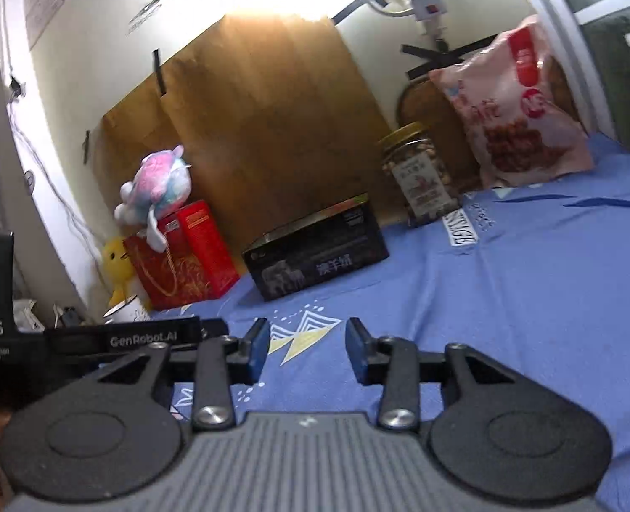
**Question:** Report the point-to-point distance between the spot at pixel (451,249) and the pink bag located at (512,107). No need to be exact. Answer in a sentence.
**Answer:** They're about 9 in apart.

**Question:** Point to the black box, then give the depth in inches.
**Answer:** (318,254), 17 in

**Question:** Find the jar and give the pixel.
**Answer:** (419,174)

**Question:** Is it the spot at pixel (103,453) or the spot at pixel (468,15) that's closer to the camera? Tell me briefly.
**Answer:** The spot at pixel (103,453), by the look of it.

